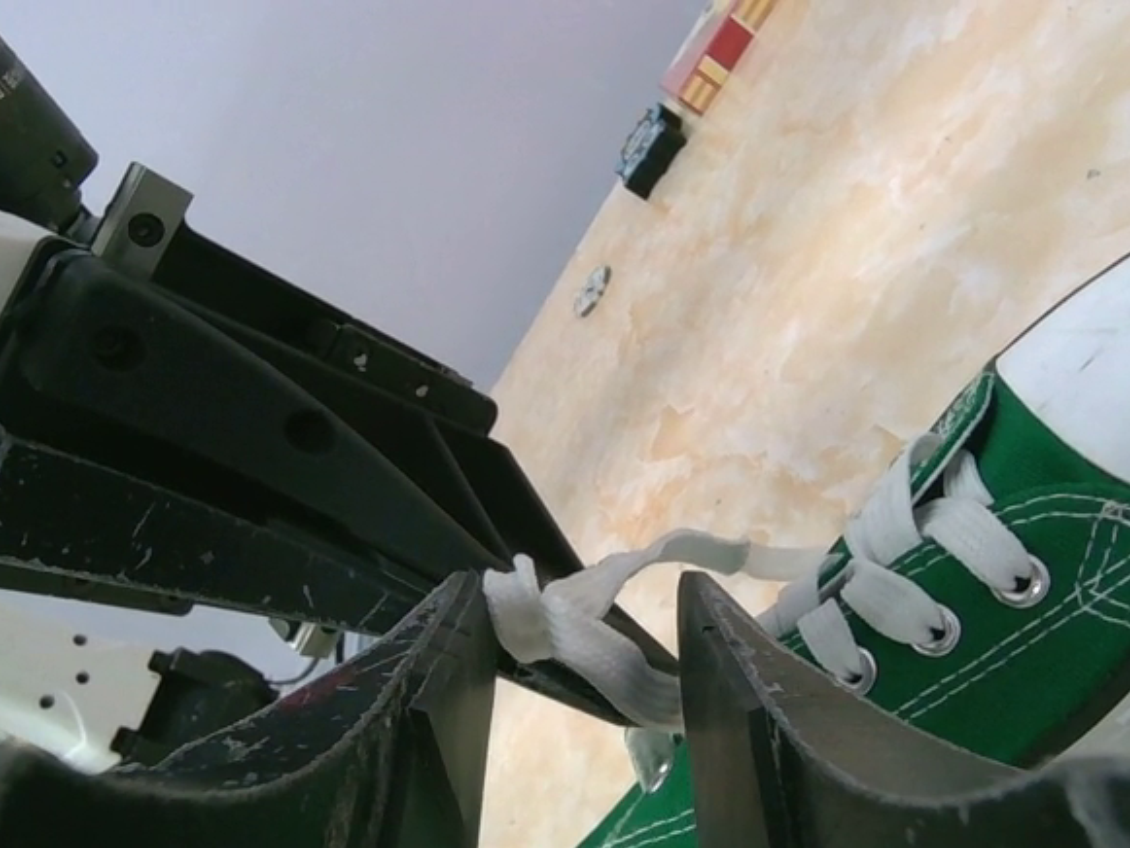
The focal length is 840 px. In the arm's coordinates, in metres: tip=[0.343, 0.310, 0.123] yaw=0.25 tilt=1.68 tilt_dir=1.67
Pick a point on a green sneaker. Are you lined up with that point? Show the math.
Green sneaker: at (1111, 563)
Going straight down, the gripper lands at: (971, 781)
Error right in the picture ≈ 0.061 m
Error up in the picture ≈ -0.005 m, ignoring height (the point only appears above the landing spot because of the viewpoint)
Picture right, in the arm's axes = (cos(yaw), sin(yaw)) = (cos(0.25), sin(0.25)) = (0.969, 0.247)
Picture up, in the arm's axes = (-sin(yaw), cos(yaw)) = (-0.247, 0.969)
Move = error right × picture right + error up × picture up = 0.061 × (0.969, 0.247) + (-0.005) × (-0.247, 0.969) = (0.060, 0.010) m
Goal = tip + move = (0.343, 0.310) + (0.060, 0.010) = (0.403, 0.320) m
Distance to move = √(0.060² + 0.010²) = 0.061 m
Lined up (within 0.02 m)? 0.061 ≥ 0.02, so no
